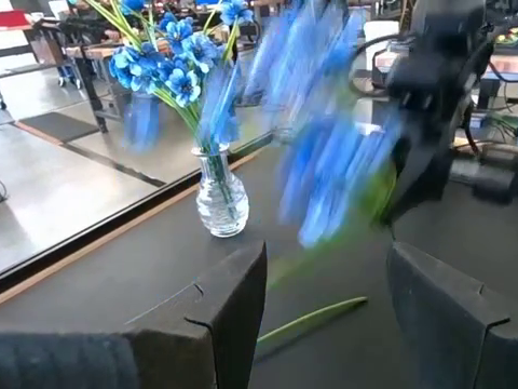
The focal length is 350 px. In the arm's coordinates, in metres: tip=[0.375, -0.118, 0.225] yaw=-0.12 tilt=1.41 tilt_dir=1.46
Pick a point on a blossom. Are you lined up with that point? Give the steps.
Blossom: at (180, 30)
Where the gripper would land, going straight down: below the image
Offset right in the image ≈ -0.131 m
Offset up in the image ≈ 0.308 m
Image right, in the arm's axes = (cos(yaw), sin(yaw)) = (cos(-0.12), sin(-0.12)) = (0.993, -0.120)
Image up, in the arm's axes = (-sin(yaw), cos(yaw)) = (0.120, 0.993)
Move = offset right * image right + offset up * image up = -0.131 * (0.993, -0.120) + 0.308 * (0.120, 0.993) = (-0.093, 0.322) m
Goal = tip + move = (0.375, -0.118) + (-0.093, 0.322) = (0.282, 0.204) m
Length of the move = sqrt((-0.093)^2 + 0.322^2) = 0.335 m
Lined up (within 0.02 m)? 0.335 >= 0.02, so no
